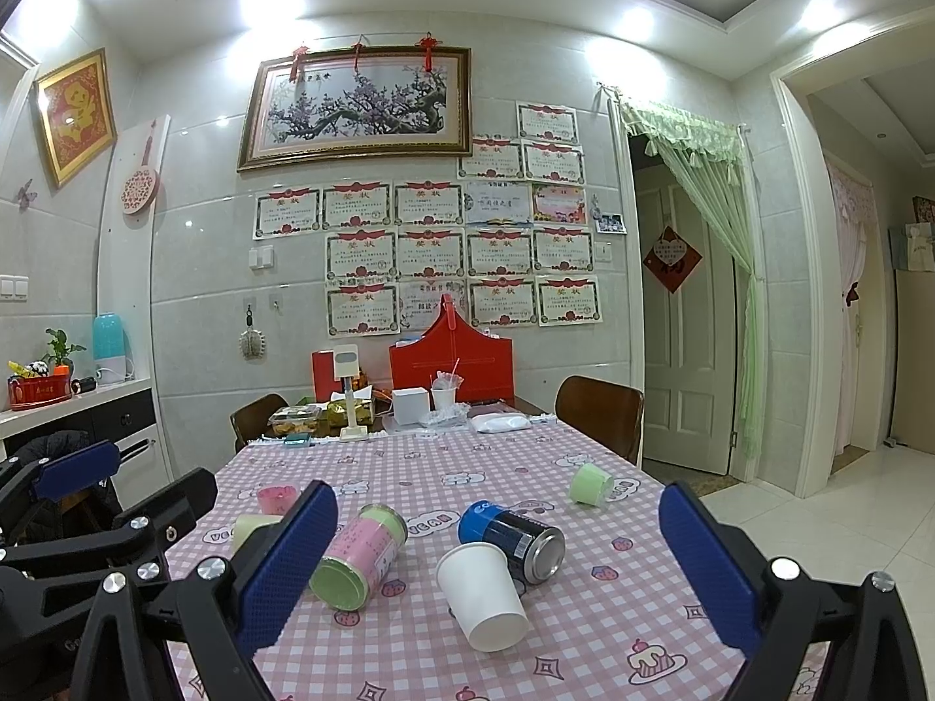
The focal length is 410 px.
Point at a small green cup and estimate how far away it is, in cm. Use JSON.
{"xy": [590, 484], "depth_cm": 55.4}
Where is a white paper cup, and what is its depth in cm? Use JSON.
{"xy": [482, 597], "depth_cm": 30.1}
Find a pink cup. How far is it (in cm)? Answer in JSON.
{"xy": [276, 499], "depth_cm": 45.9}
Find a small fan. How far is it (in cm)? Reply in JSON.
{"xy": [348, 394], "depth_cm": 99.7}
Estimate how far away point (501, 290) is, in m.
1.584
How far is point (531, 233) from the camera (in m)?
1.589
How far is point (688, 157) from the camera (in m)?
1.702
